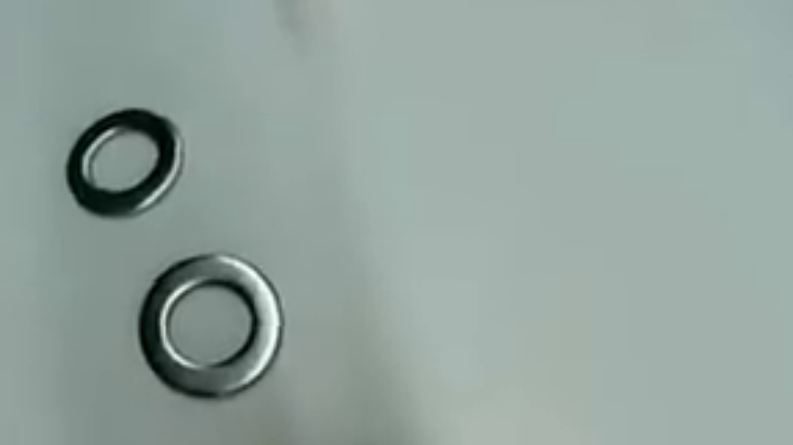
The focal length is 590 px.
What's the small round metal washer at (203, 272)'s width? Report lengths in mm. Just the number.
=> 37
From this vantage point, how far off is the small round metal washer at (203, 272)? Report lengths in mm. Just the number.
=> 150
